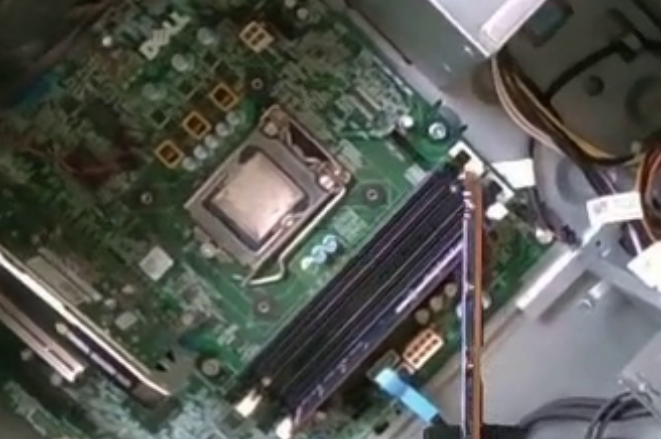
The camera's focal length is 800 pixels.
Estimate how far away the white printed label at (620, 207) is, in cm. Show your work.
Actual size ≈ 2.2 cm
Edge pixels: (589, 213), (639, 204)
Apparent size = √((639 − 589)² + (213 − 204)²) = 51 px
Distance from the camera = focal length × actual size / apparent size = 800 × 2.2 / 51 = 34.5 cm
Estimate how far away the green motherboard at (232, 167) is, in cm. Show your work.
Actual size ≈ 24.3 cm
Edge pixels: (8, 399), (361, 35)
Apparent size = √((361 − 8)² + (399 − 35)²) = 507 px
Distance from the camera = focal length × actual size / apparent size = 800 × 24.3 / 507 = 38.3 cm
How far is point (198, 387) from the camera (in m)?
0.385
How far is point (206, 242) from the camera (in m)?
0.376
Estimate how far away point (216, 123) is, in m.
0.373
